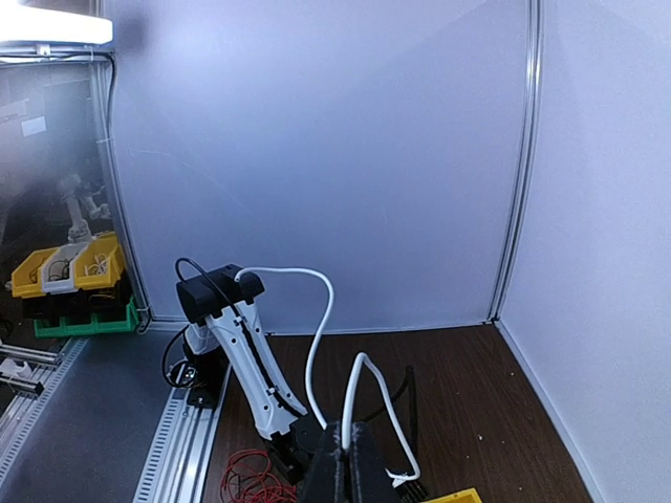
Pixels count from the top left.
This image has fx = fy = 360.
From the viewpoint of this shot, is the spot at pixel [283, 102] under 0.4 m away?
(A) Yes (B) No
(B) No
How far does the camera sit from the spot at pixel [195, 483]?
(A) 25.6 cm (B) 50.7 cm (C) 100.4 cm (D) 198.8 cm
(B) 50.7 cm
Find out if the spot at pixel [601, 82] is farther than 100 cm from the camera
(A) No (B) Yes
(A) No
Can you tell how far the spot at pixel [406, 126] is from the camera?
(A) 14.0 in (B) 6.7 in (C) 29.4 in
(C) 29.4 in
